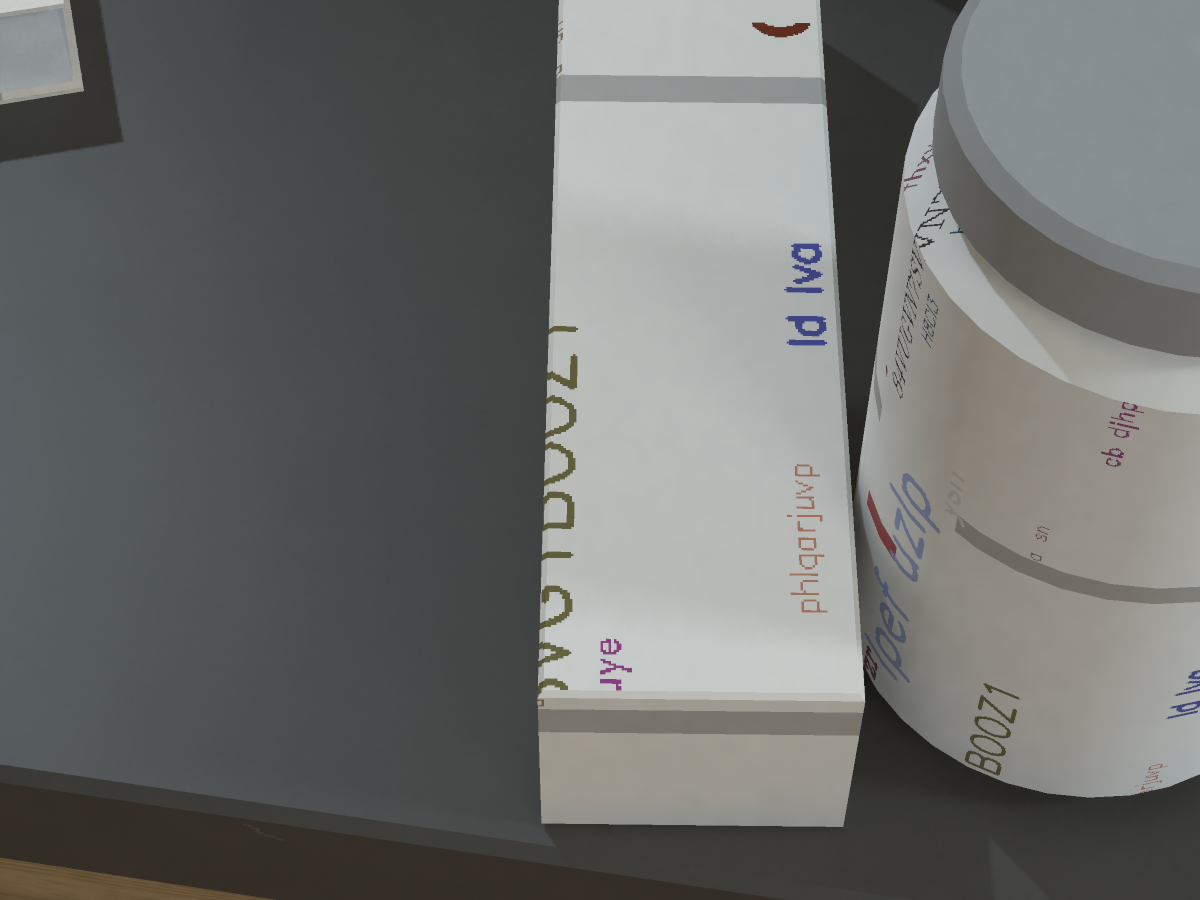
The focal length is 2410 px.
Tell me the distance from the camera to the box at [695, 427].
35.8 cm
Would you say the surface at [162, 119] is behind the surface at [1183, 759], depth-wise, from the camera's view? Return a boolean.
true
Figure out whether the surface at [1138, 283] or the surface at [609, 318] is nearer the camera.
the surface at [1138, 283]
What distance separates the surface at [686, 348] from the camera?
36.8 cm
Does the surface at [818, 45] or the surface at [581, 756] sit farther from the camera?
the surface at [818, 45]
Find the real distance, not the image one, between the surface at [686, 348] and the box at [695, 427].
1.5 cm
